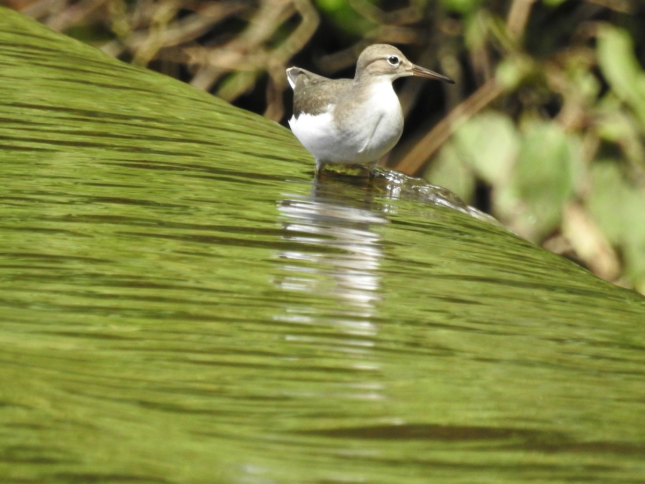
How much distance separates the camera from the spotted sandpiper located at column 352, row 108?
83.8 cm
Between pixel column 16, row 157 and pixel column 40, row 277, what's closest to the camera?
pixel column 40, row 277
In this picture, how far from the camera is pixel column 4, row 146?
66.0 cm
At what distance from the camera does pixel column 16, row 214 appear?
60.2 cm
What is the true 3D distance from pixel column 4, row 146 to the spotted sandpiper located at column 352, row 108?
24.1 cm
